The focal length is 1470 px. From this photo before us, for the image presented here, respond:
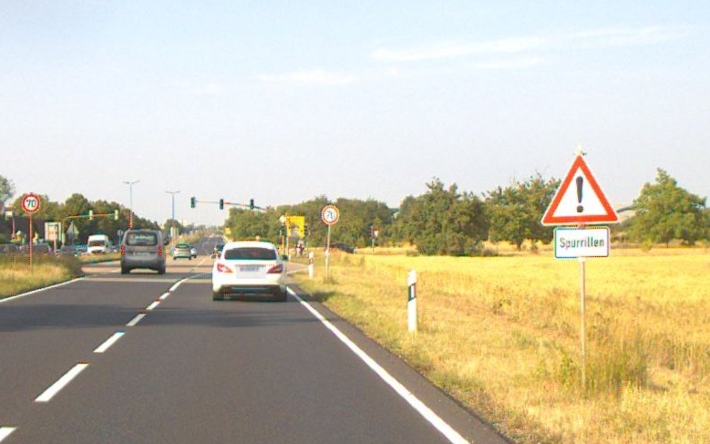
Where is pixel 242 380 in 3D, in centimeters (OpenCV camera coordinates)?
(-122, 165, 1604)

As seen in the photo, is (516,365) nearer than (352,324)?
Yes

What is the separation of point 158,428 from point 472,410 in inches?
127

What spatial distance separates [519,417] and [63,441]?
13.8 feet

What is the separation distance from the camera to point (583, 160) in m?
16.2

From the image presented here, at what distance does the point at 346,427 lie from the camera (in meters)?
12.1

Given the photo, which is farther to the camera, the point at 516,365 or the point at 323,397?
the point at 516,365

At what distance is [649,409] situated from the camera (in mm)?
13789

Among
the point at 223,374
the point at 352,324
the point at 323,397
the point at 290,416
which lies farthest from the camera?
the point at 352,324

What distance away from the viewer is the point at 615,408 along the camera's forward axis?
46.8 ft

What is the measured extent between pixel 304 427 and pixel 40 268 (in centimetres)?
4177

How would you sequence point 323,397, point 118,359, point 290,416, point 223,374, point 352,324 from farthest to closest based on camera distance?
1. point 352,324
2. point 118,359
3. point 223,374
4. point 323,397
5. point 290,416

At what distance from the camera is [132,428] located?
11.7 meters

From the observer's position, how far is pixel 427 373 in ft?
57.4

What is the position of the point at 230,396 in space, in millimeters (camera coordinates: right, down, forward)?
(-1219, 1618, 14289)

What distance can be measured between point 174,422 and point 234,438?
34.1 inches

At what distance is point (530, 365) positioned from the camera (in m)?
18.5

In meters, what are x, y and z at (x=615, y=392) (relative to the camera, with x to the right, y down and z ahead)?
(2.73, 1.71, 15.63)

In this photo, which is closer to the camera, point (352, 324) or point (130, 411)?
point (130, 411)

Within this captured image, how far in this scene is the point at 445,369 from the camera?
55.5 feet

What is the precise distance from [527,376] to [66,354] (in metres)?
6.23

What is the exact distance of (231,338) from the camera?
22.7 meters

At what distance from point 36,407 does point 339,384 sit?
12.4ft
